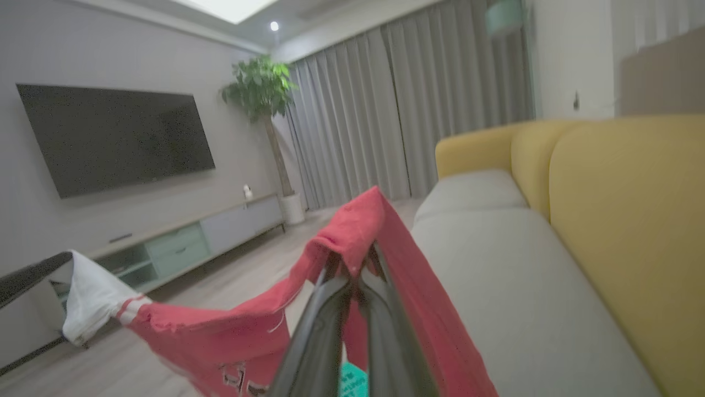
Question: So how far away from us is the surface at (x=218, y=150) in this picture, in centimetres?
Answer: roughly 289.2cm

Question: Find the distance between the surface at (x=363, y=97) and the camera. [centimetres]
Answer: roughly 349.9cm

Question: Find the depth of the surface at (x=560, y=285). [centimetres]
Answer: roughly 62.9cm

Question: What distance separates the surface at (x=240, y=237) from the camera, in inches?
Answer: roughly 101.9in

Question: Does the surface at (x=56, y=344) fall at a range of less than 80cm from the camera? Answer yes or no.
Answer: no

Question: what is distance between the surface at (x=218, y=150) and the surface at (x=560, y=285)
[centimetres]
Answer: roughly 310.4cm

